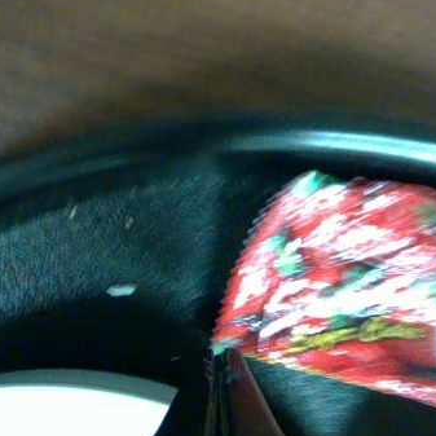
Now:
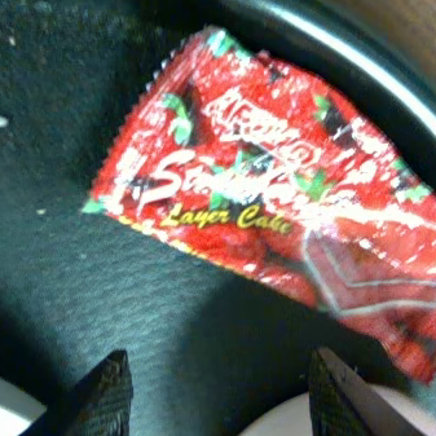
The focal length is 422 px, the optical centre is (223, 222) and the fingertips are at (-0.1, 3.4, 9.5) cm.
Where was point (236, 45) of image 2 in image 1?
[327, 180]
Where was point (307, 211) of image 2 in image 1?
out of view
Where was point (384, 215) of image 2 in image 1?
out of view
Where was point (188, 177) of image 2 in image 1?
[302, 305]
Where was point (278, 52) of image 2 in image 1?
[371, 174]
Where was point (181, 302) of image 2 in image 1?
[324, 422]
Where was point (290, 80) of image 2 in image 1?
[389, 196]
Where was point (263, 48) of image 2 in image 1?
[355, 175]
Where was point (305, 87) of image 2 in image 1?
[407, 198]
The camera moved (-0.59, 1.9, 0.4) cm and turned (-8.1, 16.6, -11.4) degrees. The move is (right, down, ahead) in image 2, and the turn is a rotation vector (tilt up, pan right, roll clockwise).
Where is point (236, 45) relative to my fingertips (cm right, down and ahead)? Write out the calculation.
In image 1: (327, 180)
Lens distortion: small
Corrected for the turn = (327, 180) rotated by (8.1, -16.6, 11.4) degrees = (216, 130)
Shift in y = 130 - 45 = 85 px
Pixels from centre = 130 - 222 = -92 px
Depth = (focal length * move down - pixels from centre * move ahead) / shift = (422 * 1.9 - (-92) * 0.4) / 85 = (801.8 - (-36.8)) / 85 = 838.6 / 85 = 9.9 cm
Right of the camera = (x - centre x) * depth / focal length = (236 - 223) * 9.9 / 422 = 0.3 cm
Down from the camera = (y - centre y) * depth / focal length = (45 - 222) * 9.9 / 422 = -4.2 cm
Offset = (right, down, depth) - fingertips = (0.3, -4.2, 9.9) - (-0.1, 3.4, 9.5) = (0.4, -7.6, 0.4) cm
Between the fingers? no
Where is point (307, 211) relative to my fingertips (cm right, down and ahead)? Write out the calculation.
In image 1: out of view, so can't triangulate
Depth ~ 12.1 cm
Right of the camera = (x - centre x) * depth / focal length = (307 - 223) * 12.1 / 422 = 2.4 cm
Down from the camera = (y - centre y) * depth / focal length = (211 - 222) * 12.1 / 422 = -0.3 cm
Offset = (right, down, depth) - fingertips = (2.4, -0.3, 12.1) - (-0.1, 3.4, 9.5) = (2.5, -3.7, 2.6) cm
Between the fingers? no
